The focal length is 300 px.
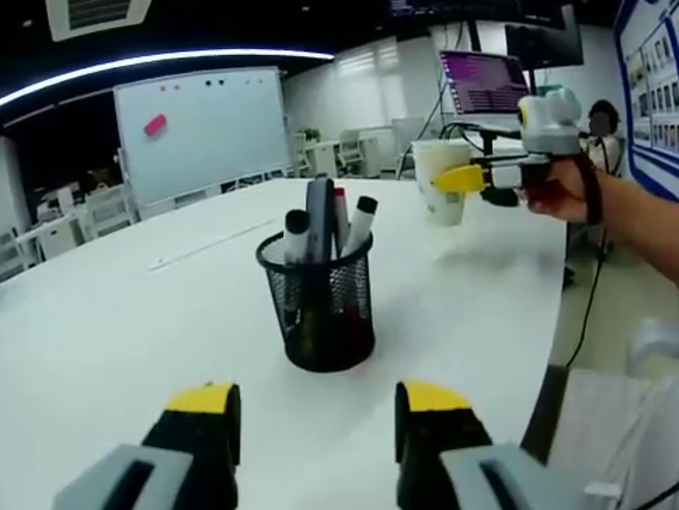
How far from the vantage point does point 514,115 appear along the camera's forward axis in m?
0.753

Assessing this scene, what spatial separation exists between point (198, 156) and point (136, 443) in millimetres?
1351

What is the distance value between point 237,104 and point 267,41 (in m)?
3.862

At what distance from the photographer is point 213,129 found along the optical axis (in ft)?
4.111

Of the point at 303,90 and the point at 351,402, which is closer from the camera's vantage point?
the point at 351,402

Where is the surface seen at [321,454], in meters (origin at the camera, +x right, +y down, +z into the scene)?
(-0.009, 0.126, 0.156)

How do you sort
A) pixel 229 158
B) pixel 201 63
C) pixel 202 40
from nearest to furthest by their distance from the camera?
pixel 229 158 < pixel 202 40 < pixel 201 63

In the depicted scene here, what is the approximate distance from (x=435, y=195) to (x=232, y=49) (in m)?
4.798

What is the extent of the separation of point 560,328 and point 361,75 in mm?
5261

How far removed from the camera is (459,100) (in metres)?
0.732

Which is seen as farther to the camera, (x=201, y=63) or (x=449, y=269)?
(x=201, y=63)

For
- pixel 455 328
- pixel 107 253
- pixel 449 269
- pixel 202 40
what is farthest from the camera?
pixel 202 40

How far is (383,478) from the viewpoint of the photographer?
135mm

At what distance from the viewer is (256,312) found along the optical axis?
1.044 ft

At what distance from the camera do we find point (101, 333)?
286mm

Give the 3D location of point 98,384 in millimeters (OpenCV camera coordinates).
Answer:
(-239, 136, 203)

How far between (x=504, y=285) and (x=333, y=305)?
0.705ft

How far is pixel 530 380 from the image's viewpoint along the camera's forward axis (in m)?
0.176

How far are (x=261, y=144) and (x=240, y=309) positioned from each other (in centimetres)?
133.6

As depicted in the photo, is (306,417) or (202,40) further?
(202,40)

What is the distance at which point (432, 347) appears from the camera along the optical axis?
235mm

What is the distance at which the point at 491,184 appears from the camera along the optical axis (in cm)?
28.0

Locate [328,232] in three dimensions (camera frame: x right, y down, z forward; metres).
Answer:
(-0.008, -0.017, 0.229)
